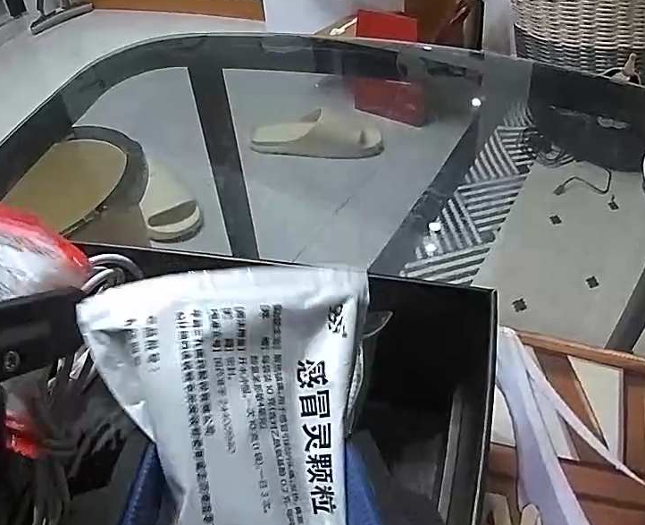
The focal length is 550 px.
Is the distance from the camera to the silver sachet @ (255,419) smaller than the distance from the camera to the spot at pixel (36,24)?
Yep
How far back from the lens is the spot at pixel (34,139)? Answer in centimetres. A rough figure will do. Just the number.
42
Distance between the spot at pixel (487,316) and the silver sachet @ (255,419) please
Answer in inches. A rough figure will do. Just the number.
3
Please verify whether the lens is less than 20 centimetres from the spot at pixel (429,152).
Nope
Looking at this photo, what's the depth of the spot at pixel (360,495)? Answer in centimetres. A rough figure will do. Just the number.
10
